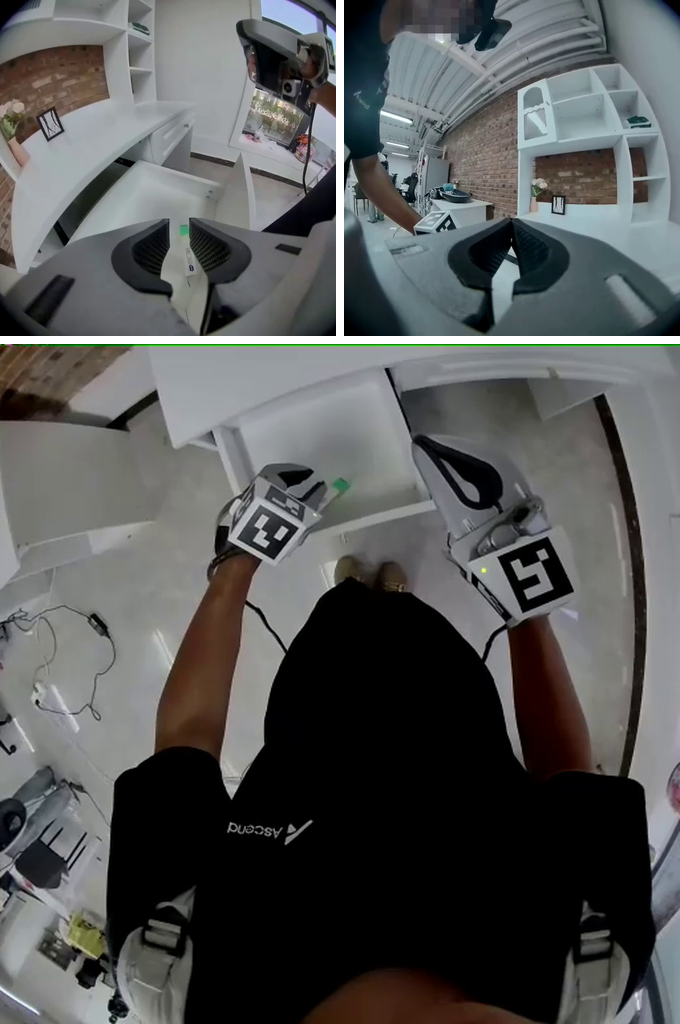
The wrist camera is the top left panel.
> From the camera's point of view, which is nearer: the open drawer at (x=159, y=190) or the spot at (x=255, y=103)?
The open drawer at (x=159, y=190).
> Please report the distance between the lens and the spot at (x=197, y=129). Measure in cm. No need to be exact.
~99 cm.
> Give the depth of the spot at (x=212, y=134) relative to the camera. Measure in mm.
~964 mm.
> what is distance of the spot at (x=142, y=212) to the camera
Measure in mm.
~292 mm.
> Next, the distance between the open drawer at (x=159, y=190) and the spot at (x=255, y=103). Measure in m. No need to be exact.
~1.15 m.
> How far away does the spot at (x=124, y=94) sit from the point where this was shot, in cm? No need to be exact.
~58 cm.
